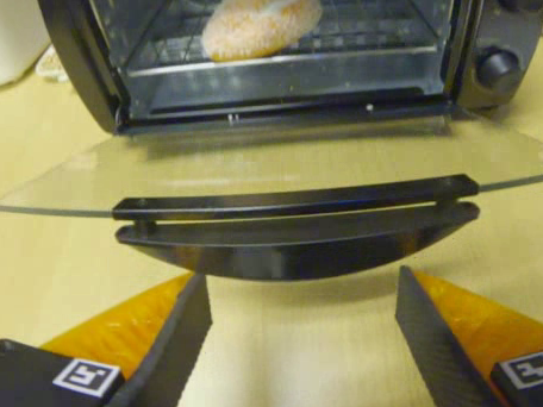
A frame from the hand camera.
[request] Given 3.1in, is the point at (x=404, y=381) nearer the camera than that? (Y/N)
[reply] N.
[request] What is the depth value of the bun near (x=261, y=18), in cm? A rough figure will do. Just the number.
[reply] 22
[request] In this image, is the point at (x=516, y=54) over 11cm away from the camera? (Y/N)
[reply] Y.
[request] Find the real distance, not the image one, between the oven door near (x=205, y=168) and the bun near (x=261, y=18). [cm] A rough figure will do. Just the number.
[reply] 13
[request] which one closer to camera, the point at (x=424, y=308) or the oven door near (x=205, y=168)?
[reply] point at (x=424, y=308)
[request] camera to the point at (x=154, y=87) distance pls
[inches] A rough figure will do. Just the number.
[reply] 11
